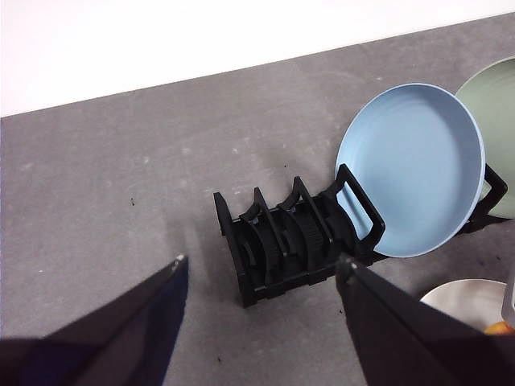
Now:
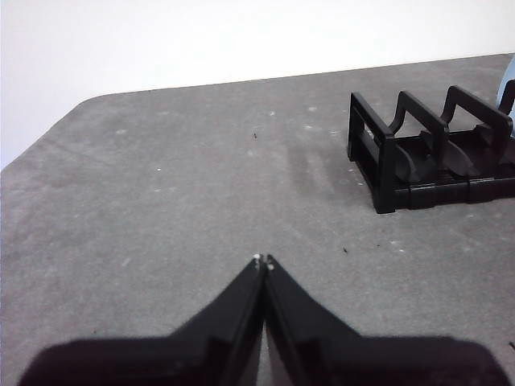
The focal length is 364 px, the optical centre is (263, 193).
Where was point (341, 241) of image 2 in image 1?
[216, 349]
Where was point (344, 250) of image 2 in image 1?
[218, 359]
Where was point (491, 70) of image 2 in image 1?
[346, 76]
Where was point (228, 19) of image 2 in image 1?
[76, 35]
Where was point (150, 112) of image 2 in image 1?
[11, 165]
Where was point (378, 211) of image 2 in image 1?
[244, 305]
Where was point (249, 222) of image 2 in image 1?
hidden
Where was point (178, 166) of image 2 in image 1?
[59, 262]
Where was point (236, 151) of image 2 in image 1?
[116, 231]
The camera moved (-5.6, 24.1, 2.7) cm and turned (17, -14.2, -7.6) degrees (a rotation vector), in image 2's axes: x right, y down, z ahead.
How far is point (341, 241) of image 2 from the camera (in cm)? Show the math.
Same point in image 1: (216, 349)
Lens distortion: small
Corrected for the turn = (216, 349) rotated by (-17, 14.2, 7.6) degrees = (275, 495)
Shift in y = 495 - 241 = 254 px
Pixels from centre = 495 - 193 = 302 px
Depth = (focal length * move down - pixels from centre * move ahead) / shift = (364 * 24.1 - 302 * 2.7) / 254 = (8772.4 - 815.4) / 254 = 7957 / 254 = 31.3 cm
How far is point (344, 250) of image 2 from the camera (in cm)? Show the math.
Same point in image 1: (218, 359)
Lens distortion: small
Corrected for the turn = (218, 359) rotated by (-17, 14.2, 7.6) degrees = (275, 510)
Shift in y = 510 - 250 = 260 px
Pixels from centre = 510 - 193 = 317 px
Depth = (focal length * move down - pixels from centre * move ahead) / shift = (364 * 24.1 - 317 * 2.7) / 260 = (8772.4 - 855.9) / 260 = 7916.5 / 260 = 30.4 cm
